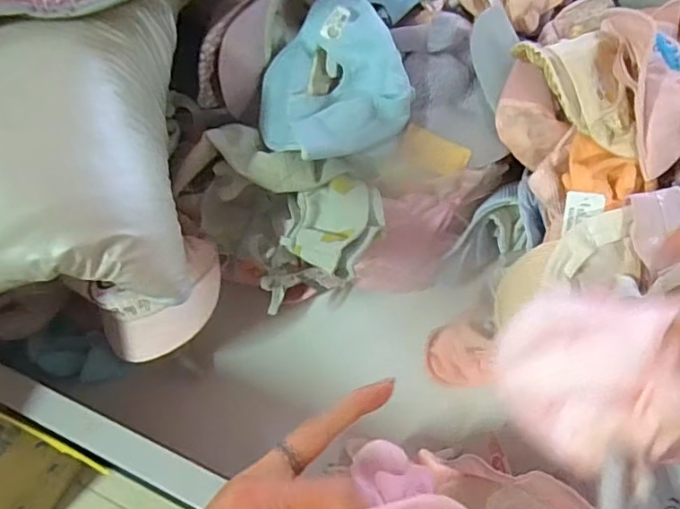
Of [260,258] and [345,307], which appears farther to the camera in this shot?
[345,307]

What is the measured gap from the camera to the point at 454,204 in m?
0.62

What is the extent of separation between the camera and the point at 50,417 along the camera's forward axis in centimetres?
51.0

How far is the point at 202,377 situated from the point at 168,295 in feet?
0.71

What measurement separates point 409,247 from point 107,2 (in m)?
0.36

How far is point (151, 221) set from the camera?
48.2 cm

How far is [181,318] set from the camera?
59.1 centimetres

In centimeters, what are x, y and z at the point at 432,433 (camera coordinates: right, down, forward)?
(9.9, 19.1, 60.4)

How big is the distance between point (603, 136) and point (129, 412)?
23.27 inches

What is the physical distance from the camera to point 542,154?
58.8 cm

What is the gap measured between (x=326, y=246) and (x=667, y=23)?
1.753ft

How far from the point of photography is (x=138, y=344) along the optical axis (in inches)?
23.60

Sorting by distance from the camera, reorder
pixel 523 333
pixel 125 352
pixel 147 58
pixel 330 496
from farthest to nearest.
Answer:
1. pixel 125 352
2. pixel 147 58
3. pixel 523 333
4. pixel 330 496

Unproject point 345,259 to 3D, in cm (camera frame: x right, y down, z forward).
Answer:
(0.6, 0.5, 53.1)

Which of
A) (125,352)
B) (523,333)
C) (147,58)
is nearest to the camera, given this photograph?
(523,333)

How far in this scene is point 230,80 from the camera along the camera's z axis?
2.052 feet

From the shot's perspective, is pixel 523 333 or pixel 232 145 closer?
pixel 523 333

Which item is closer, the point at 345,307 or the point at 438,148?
the point at 438,148

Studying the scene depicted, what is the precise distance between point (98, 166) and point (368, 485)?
33.5 centimetres

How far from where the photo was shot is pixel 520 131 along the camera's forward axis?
0.59 meters

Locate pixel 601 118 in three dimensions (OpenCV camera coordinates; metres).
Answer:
(0.261, -0.136, 0.556)

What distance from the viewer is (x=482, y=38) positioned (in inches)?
23.44

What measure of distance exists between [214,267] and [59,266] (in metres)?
0.17
